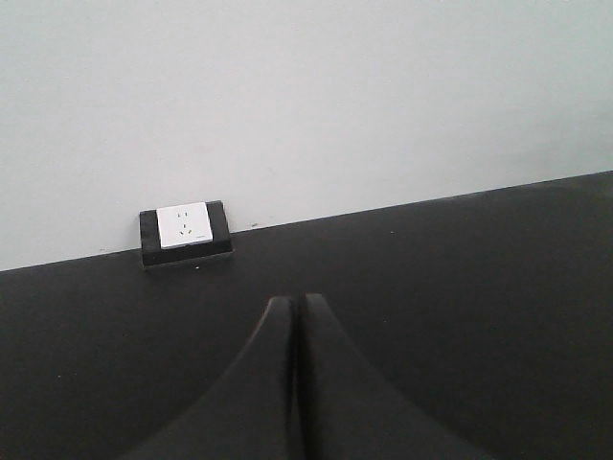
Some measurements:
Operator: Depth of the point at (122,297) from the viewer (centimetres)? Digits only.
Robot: 67.7
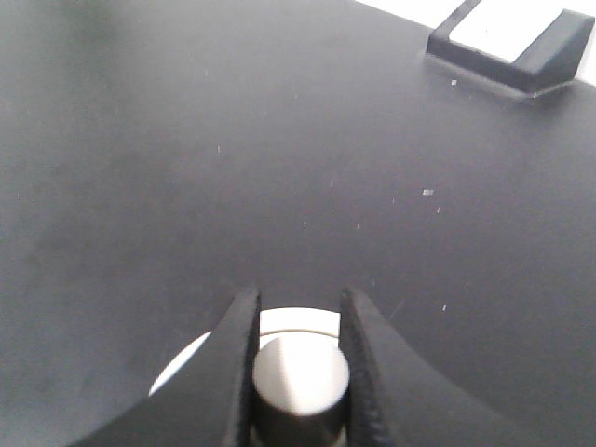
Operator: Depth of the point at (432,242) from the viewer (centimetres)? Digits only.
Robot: 30.5
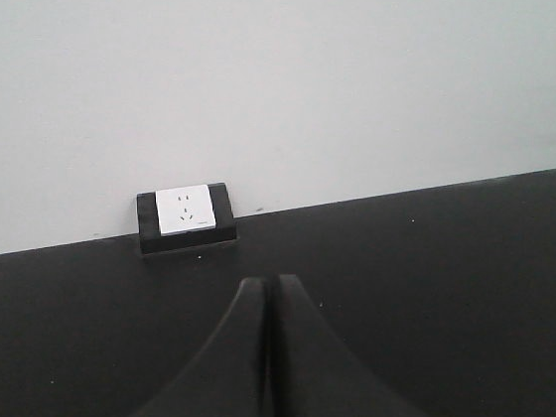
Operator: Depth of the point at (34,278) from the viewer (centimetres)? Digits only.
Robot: 68.7
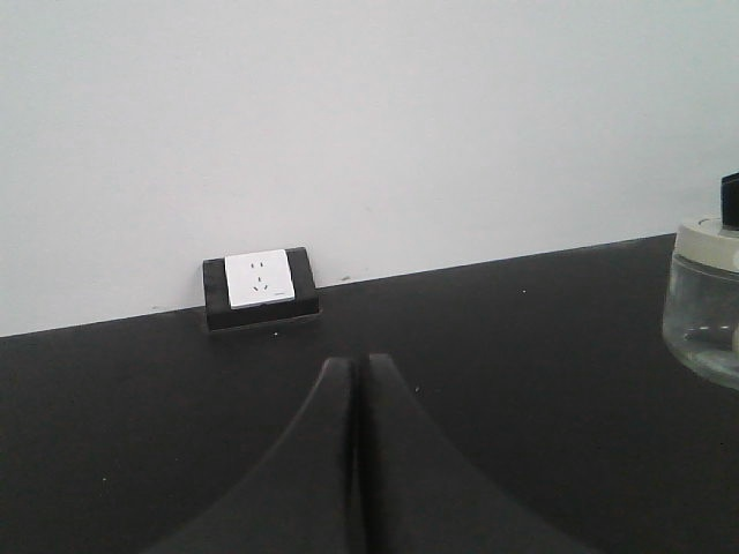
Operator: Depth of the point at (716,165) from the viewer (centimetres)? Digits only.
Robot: 95.7
